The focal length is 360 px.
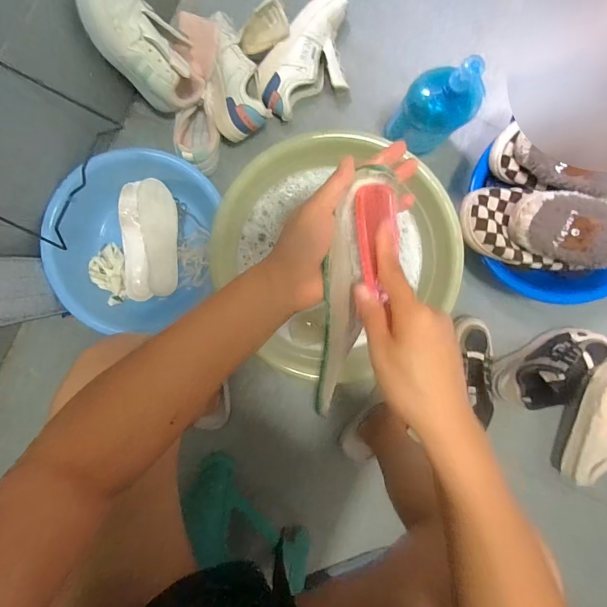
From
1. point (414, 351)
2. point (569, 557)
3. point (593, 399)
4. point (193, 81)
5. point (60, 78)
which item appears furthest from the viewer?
point (569, 557)

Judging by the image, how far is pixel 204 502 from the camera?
0.69 meters

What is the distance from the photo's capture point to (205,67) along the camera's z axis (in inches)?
24.33

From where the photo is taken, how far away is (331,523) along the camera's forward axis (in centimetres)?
75.9

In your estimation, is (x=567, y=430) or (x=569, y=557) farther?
(x=569, y=557)

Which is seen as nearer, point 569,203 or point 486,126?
point 569,203

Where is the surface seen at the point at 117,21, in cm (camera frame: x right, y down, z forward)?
(-26.5, -40.2, 47.7)

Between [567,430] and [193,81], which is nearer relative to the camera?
[193,81]

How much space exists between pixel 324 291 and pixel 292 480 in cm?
58.5

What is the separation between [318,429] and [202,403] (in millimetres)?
525

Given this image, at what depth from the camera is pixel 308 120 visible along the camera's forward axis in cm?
71.7

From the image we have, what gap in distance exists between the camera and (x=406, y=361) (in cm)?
26.4

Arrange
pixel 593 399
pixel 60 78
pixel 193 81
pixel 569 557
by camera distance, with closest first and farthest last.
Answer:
pixel 60 78, pixel 193 81, pixel 593 399, pixel 569 557

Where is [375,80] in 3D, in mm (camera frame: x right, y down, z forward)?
(148, -463, 735)

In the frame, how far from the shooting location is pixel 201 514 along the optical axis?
688mm

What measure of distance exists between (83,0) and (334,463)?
34.52 inches

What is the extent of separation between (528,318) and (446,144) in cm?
39.0

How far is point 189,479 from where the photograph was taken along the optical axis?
0.69 m

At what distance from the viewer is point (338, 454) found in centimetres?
76.6

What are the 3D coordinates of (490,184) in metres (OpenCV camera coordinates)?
(0.337, -0.217, 0.666)

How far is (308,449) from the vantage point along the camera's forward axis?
0.76 meters

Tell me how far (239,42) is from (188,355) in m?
0.62

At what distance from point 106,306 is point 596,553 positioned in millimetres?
1377
